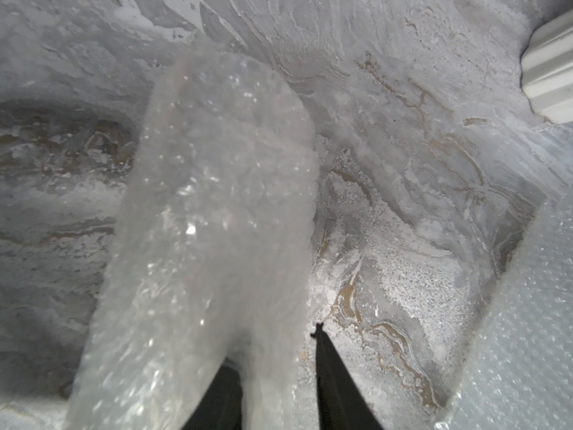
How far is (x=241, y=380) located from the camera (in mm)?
79

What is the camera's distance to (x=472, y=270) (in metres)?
0.201

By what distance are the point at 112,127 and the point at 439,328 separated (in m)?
0.269

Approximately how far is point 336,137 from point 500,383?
0.783ft

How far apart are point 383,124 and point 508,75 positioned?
0.438ft

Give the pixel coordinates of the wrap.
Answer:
(219, 186)

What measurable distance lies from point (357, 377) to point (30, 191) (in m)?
0.238

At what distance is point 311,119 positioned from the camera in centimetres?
17.1

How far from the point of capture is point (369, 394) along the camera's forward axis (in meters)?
0.181

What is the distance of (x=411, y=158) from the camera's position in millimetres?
189

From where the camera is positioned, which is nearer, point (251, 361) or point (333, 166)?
point (251, 361)

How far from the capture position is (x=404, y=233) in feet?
0.614

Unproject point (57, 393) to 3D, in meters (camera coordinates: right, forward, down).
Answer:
(-0.131, 0.139, 0.096)

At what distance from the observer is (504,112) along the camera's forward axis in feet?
0.685

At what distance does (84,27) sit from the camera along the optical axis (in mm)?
142

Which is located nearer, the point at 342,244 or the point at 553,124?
the point at 342,244

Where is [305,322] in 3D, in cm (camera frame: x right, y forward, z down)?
(1.3, 17.0, 7.0)
